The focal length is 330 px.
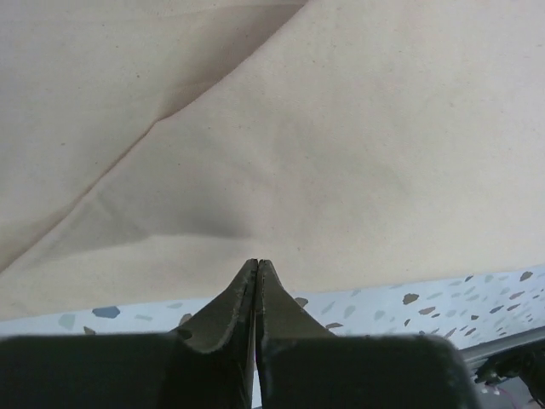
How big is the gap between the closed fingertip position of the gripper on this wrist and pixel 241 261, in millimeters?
30

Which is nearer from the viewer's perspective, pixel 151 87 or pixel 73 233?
pixel 151 87

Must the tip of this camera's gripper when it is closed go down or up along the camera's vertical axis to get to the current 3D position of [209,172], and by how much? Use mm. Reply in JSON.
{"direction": "up", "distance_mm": 39}

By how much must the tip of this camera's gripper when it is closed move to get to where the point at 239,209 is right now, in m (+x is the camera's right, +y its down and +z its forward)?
(-0.010, -0.024, 0.006)

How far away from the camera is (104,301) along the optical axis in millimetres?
167

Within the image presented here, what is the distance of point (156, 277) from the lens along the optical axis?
0.168 metres

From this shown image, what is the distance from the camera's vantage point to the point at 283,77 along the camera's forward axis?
0.124m

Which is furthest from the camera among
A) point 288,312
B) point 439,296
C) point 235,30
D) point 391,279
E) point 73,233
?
point 439,296

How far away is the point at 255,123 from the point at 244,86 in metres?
0.015

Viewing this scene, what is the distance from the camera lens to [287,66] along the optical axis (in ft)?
0.401

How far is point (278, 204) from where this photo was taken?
16.1cm

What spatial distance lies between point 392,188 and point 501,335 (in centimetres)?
41.5

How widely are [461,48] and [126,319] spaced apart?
21.8 centimetres

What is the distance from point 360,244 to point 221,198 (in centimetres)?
8.7

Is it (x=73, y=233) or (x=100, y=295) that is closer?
(x=73, y=233)

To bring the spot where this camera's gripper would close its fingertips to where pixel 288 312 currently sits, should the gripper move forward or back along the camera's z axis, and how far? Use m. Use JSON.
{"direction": "back", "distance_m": 0.062}

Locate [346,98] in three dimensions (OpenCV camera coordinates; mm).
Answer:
(28, -45, 138)

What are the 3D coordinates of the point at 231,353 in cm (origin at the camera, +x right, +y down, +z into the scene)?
(-1.0, 3.2, 7.3)

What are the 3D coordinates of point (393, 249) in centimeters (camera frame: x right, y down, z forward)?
(6.9, 2.5, 19.8)

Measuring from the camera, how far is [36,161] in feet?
0.391

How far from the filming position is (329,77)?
0.426ft

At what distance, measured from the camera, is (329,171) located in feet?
0.520

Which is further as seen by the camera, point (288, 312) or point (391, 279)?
point (391, 279)

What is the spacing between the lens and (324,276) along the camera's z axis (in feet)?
0.645

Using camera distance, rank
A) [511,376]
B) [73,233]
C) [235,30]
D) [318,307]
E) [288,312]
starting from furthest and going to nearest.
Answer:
[511,376]
[318,307]
[73,233]
[235,30]
[288,312]

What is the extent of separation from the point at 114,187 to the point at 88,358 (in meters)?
0.113
